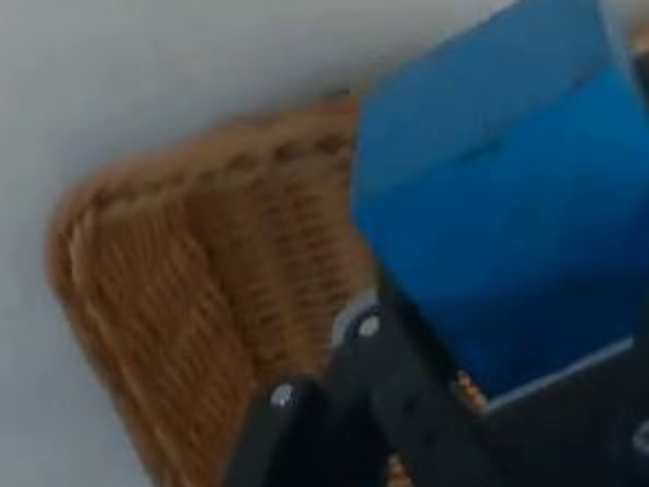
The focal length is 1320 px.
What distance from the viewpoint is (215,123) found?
428mm

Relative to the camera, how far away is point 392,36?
409mm

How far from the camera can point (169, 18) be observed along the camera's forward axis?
0.410 meters

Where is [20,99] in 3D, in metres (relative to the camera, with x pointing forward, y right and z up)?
(0.426, -0.094, 0.044)

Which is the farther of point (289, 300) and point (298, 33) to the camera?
point (289, 300)

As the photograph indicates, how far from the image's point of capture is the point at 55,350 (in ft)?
1.577

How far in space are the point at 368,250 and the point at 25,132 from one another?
0.376 feet

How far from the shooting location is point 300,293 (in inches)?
17.47

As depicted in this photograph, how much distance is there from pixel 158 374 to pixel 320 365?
0.215 feet

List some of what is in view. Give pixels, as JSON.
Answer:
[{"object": "cube", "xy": [516, 199]}]

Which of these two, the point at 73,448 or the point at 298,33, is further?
the point at 73,448

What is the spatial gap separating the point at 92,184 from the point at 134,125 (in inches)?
2.70

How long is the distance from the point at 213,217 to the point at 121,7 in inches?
2.72

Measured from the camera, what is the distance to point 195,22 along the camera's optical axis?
41.0cm

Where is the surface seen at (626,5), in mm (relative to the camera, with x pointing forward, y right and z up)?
(401, 90, 71)

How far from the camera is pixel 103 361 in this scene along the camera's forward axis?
399 mm

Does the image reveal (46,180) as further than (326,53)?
Yes

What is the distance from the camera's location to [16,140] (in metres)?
0.435
